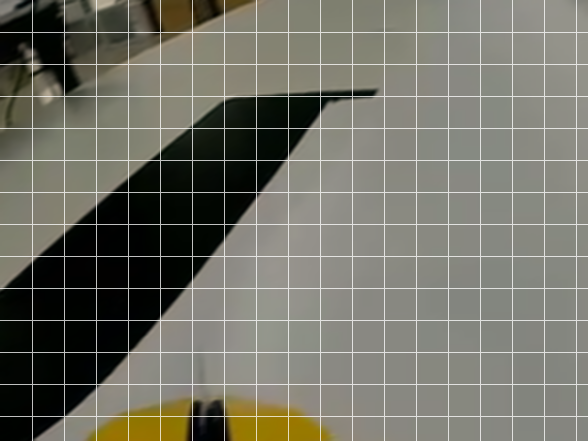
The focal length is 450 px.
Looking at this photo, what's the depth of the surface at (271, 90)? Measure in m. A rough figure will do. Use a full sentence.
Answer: The surface at (271, 90) is at a depth of 0.36 m.
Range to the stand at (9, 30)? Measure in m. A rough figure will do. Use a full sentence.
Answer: The stand at (9, 30) is at a depth of 0.39 m.
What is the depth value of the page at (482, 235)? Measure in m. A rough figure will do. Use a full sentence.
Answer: The z-distance from the camera to the page at (482, 235) is 0.16 m.
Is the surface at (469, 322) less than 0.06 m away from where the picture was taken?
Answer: no
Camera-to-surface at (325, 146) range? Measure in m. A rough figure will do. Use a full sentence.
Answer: The camera's distance to the surface at (325, 146) comes out to 0.25 m.
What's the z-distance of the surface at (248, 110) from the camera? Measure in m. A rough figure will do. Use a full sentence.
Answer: The camera depth at the surface at (248, 110) is 0.33 m.
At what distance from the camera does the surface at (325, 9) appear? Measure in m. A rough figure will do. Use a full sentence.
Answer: From the viewpoint of this photo, the surface at (325, 9) is 0.68 m away.
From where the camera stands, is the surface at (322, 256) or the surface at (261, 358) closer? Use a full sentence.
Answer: Between the surface at (261, 358) and the surface at (322, 256), the nearer to the camera turns out to be the surface at (261, 358).
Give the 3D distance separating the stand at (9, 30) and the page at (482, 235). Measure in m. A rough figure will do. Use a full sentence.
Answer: As the crow flies, the stand at (9, 30) to the page at (482, 235) is 0.49 m.
